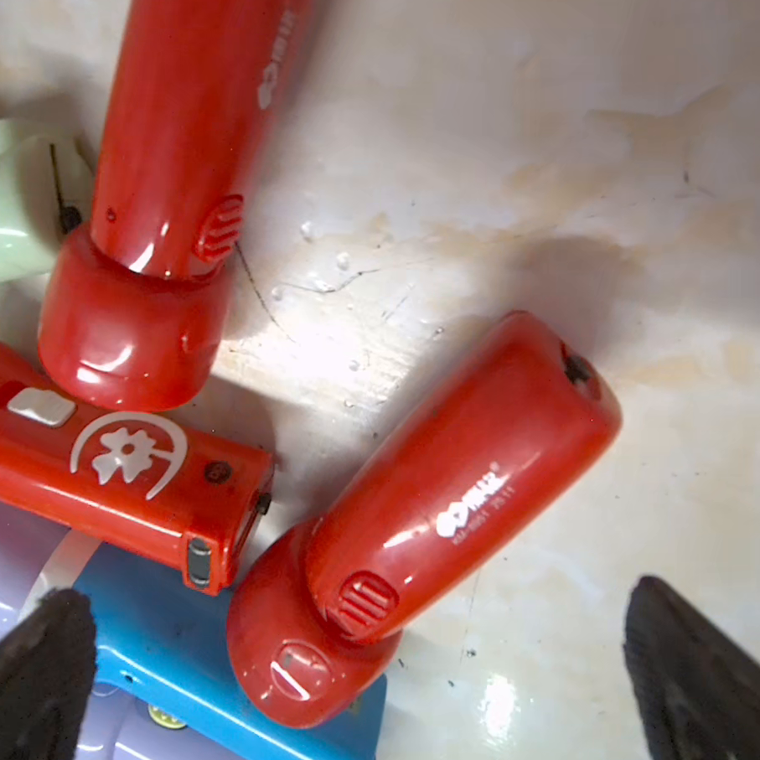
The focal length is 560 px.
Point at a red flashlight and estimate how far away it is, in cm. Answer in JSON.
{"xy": [516, 423], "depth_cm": 12.0}
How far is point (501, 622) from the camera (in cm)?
18.0
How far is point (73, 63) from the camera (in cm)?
16.3
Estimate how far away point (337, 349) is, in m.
0.167
